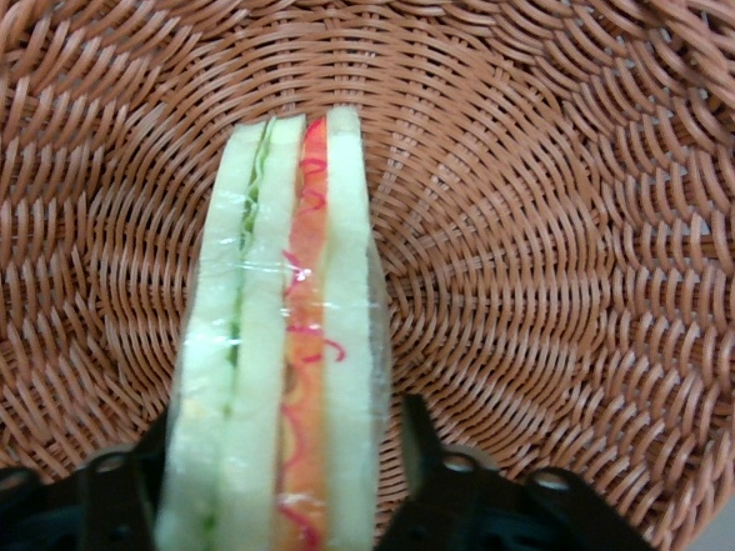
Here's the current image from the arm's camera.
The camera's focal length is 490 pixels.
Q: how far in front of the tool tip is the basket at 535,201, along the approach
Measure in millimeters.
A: 37 millimeters
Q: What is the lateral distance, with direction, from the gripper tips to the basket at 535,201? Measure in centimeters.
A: right: 8.9 centimeters
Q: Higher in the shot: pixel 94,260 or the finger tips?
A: pixel 94,260
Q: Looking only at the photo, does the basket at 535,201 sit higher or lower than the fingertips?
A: higher
